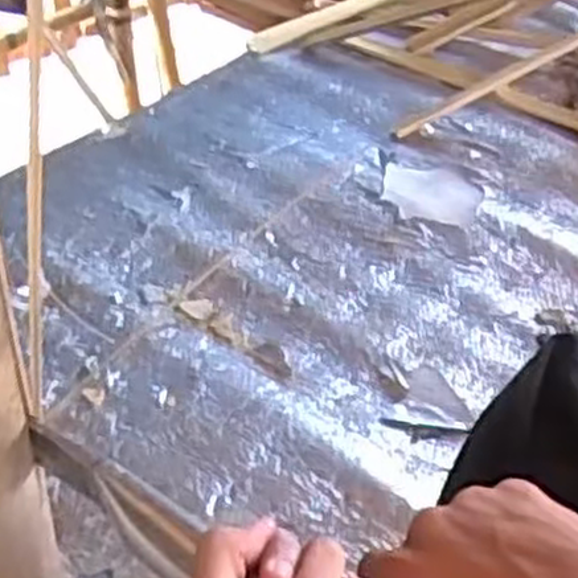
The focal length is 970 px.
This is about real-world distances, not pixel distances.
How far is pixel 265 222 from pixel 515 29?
48.4 centimetres

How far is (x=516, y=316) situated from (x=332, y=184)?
0.752 ft

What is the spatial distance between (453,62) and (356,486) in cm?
63.3

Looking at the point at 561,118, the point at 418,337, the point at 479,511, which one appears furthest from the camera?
the point at 561,118

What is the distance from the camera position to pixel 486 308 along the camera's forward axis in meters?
0.831

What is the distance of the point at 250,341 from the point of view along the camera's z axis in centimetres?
80.1

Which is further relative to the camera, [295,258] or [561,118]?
[561,118]

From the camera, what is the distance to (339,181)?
94.5 cm

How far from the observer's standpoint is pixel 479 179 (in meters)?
0.961

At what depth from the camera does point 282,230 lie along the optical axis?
90.2 centimetres

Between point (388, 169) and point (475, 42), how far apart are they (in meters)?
0.319

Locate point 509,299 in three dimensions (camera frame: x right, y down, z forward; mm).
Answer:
(189, 8, 834)

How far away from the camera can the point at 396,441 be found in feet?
2.376

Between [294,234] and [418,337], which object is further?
[294,234]

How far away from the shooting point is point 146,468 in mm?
694

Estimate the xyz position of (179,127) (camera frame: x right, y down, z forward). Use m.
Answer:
(-0.116, -0.171, 1.013)

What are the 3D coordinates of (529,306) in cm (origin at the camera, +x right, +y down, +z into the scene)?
(20.4, 1.4, 82.8)

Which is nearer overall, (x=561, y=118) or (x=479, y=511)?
(x=479, y=511)

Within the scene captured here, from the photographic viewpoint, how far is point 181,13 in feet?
6.124

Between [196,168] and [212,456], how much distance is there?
350 millimetres

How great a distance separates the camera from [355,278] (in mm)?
857

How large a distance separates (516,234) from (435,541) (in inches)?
19.25

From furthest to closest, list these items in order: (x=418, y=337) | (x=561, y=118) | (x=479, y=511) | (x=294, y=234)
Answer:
(x=561, y=118) > (x=294, y=234) > (x=418, y=337) > (x=479, y=511)
